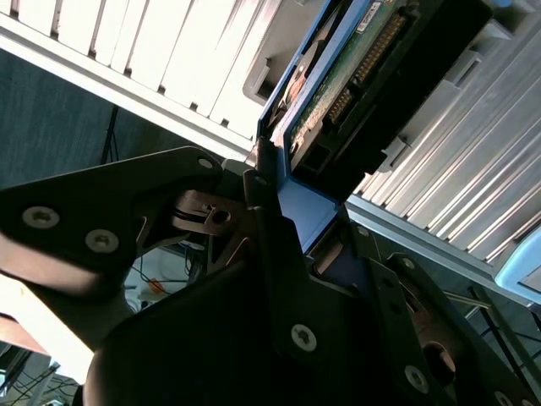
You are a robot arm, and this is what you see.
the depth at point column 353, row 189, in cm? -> 12.4 centimeters.
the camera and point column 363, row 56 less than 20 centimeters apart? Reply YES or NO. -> YES.
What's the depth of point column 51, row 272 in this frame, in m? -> It's about 0.064 meters away.
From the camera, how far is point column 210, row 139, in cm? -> Looks like 40.9 centimeters.
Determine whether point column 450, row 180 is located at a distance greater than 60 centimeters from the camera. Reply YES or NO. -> NO.
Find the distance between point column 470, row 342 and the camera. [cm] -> That's 9.3 centimeters.
